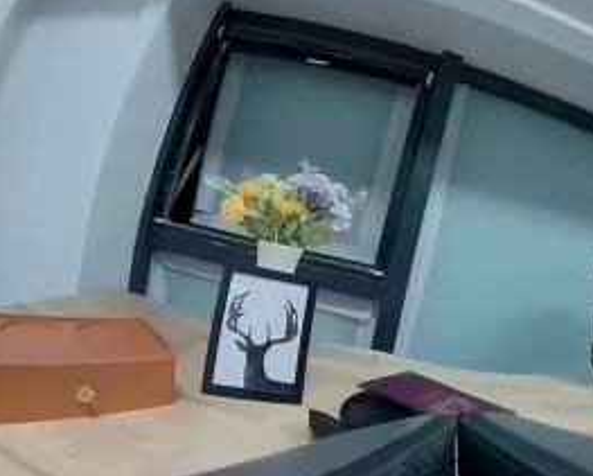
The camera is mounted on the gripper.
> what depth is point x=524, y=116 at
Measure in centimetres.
roughly 111.0 cm
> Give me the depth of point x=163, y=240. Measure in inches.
roughly 52.9 in
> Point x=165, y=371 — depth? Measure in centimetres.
roughly 47.2 cm
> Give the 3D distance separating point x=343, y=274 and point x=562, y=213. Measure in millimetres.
roughly 910 mm
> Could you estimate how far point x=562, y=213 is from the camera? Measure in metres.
roughly 1.060 m
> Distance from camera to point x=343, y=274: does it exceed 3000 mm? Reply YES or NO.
NO
